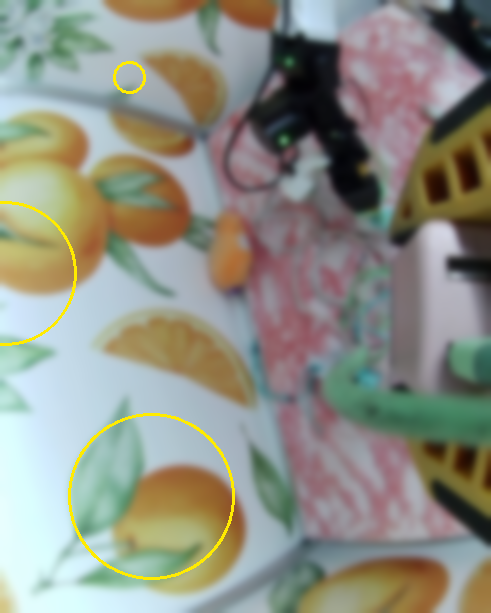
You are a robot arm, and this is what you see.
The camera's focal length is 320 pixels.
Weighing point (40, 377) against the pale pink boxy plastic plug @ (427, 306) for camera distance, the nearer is the pale pink boxy plastic plug @ (427, 306).
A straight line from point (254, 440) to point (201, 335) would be 251 mm long.
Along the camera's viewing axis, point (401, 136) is 464 mm out.
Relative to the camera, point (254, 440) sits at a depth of 661 mm.
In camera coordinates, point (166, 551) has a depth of 437 mm.
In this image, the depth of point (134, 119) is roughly 733 mm.
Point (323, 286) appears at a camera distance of 598 mm.
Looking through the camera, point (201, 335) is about 667 mm away.
